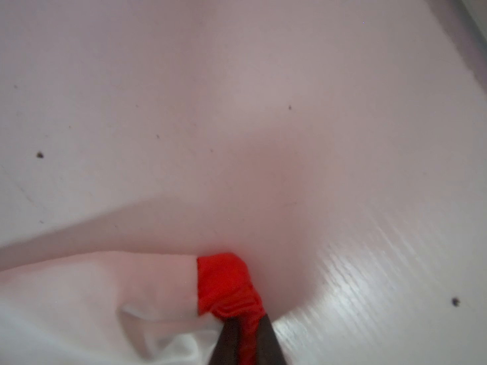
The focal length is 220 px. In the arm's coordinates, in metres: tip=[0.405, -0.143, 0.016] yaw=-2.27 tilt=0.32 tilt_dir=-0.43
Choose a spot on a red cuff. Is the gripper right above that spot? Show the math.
Red cuff: pixel (227, 295)
Spot straight below the gripper: (252, 326)
Offset right in the image ≈ -0.009 m
Offset up in the image ≈ 0.019 m
Image right, in the arm's axes = (cos(yaw), sin(yaw)) = (cos(-2.27), sin(-2.27)) = (-0.644, -0.765)
Image up, in the arm's axes = (-sin(yaw), cos(yaw)) = (0.765, -0.644)
Move = offset right · image right + offset up · image up = -0.009 · (-0.644, -0.765) + 0.019 · (0.765, -0.644) = (0.020, -0.005) m
Target = tip + move = (0.405, -0.143) + (0.020, -0.005) = (0.425, -0.148) m
Length of the move = √(0.020² + (-0.005)²) = 0.021 m
Lined up (within 0.02 m)? 0.021 ≥ 0.02, so no
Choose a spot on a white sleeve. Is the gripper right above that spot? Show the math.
White sleeve: pixel (13, 351)
Spot straight below the gripper: (252, 326)
Offset right in the image ≈ -0.098 m
Offset up in the image ≈ -0.008 m
Image right, in the arm's axes = (cos(yaw), sin(yaw)) = (cos(-2.27), sin(-2.27)) = (-0.644, -0.765)
Image up, in the arm's axes = (-sin(yaw), cos(yaw)) = (0.765, -0.644)
Move = offset right · image right + offset up · image up = -0.098 · (-0.644, -0.765) + (-0.008) · (0.765, -0.644) = (0.057, 0.080) m
Target = tip + move = (0.405, -0.143) + (0.057, 0.080) = (0.462, -0.063) m
Length of the move = √(0.057² + 0.080²) = 0.098 m
Lined up (within 0.02 m)? 0.098 ≥ 0.02, so no
